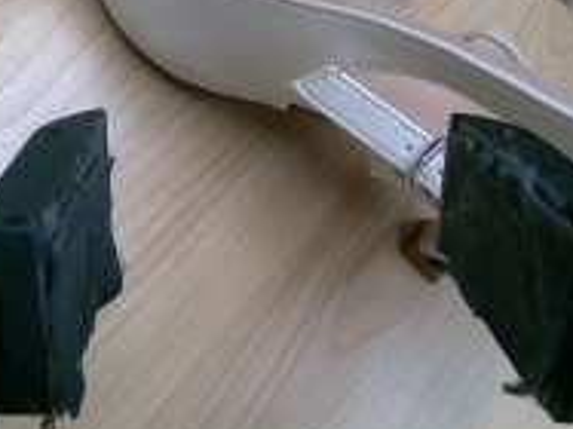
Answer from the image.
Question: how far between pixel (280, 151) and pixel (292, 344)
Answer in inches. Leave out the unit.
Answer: 2.3

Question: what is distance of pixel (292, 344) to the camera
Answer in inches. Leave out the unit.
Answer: 7.5

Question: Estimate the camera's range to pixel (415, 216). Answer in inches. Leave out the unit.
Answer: 9.0

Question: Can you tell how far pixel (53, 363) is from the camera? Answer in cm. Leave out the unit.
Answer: 7.6

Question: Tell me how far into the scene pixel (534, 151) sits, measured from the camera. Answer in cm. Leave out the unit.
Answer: 9.3

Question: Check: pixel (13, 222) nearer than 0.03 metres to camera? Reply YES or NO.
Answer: NO

